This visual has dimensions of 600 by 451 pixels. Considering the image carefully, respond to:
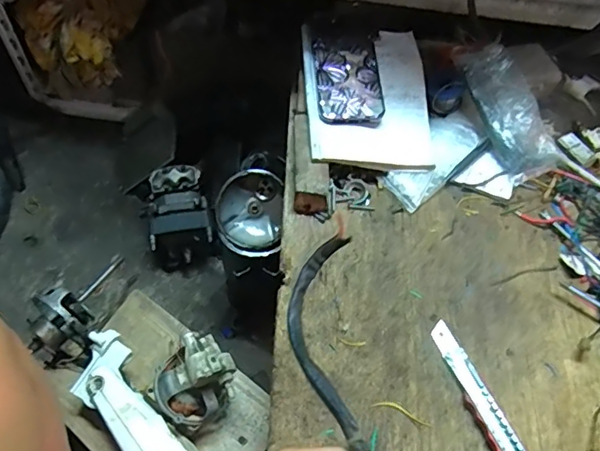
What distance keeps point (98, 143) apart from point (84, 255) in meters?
0.25

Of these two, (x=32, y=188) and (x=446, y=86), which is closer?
(x=446, y=86)

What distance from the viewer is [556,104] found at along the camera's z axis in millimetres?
734

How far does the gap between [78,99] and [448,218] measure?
0.77 m

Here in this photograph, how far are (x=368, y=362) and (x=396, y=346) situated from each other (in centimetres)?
3.5

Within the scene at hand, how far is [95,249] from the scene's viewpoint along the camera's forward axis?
0.93m

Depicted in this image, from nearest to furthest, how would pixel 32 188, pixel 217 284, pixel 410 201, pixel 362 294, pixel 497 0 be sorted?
pixel 362 294, pixel 410 201, pixel 497 0, pixel 217 284, pixel 32 188

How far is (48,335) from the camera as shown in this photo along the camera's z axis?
0.63 meters

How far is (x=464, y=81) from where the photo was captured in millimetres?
663

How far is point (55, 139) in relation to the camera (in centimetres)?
105.7

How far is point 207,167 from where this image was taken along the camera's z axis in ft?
3.13

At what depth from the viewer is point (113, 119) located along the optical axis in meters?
1.04

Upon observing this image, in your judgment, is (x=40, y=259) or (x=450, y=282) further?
(x=40, y=259)

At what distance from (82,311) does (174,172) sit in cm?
28.9

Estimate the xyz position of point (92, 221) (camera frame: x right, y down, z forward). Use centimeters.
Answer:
(-39.0, -0.7, 96.6)

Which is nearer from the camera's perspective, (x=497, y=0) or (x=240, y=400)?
(x=240, y=400)

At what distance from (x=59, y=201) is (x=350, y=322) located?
70.6 centimetres

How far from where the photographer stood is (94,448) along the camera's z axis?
0.62m

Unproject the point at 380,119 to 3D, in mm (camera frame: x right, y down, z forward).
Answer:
(99, -129, 631)

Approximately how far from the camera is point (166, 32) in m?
0.87

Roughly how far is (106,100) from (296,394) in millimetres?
752

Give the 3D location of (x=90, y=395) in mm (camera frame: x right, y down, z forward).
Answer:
(-243, 196, 594)

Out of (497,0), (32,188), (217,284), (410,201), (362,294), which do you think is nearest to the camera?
(362,294)
